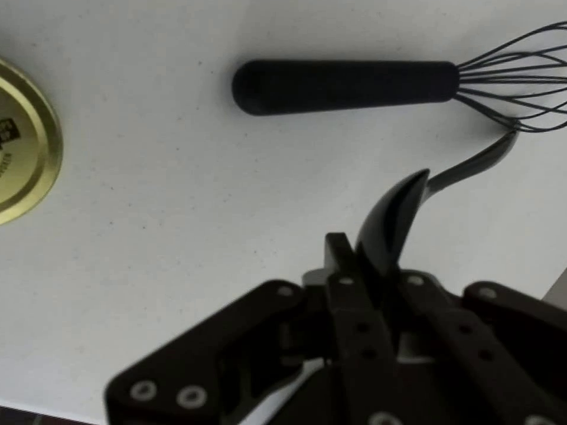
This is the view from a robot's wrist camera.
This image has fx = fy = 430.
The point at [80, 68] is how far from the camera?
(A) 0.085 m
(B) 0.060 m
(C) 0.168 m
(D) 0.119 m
(C) 0.168 m
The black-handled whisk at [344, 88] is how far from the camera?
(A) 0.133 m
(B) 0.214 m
(B) 0.214 m
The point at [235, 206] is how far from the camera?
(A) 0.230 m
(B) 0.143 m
(A) 0.230 m
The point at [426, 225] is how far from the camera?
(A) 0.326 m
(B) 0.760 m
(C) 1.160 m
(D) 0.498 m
(A) 0.326 m
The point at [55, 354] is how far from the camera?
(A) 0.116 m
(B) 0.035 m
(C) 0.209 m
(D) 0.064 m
(C) 0.209 m
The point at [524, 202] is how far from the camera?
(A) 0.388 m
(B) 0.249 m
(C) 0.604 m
(A) 0.388 m
